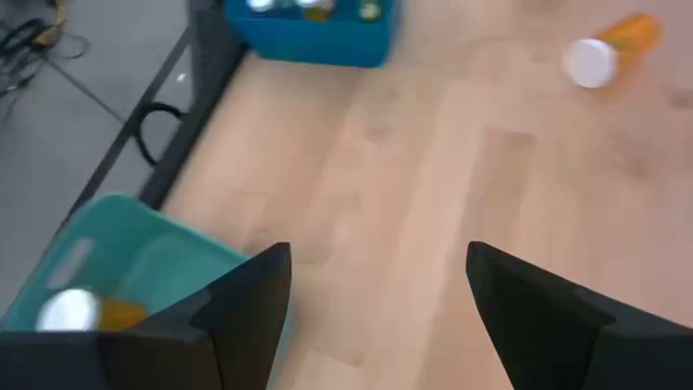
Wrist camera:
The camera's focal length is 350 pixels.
Prompt: Would moving the gripper leftward in the image take it from the round white cap seen at [70, 309] toward the bottle seen at [600, 57]? Return JSON.
Response: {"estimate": "no"}

Prompt: Scanning the image right to left, which of the round white cap seen at [70, 309] or the bottle seen at [600, 57] would the arm reach last? Return JSON.
Response: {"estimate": "the round white cap"}

